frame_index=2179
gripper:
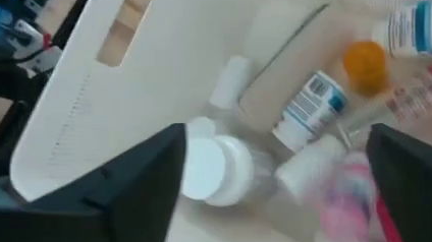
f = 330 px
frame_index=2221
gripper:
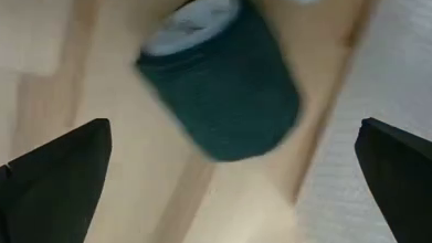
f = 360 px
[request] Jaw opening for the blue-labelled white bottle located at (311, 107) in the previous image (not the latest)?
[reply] 45 mm
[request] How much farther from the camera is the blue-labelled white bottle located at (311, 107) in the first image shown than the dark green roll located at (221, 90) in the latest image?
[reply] 218 mm
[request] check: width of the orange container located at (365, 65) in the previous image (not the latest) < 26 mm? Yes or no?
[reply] no
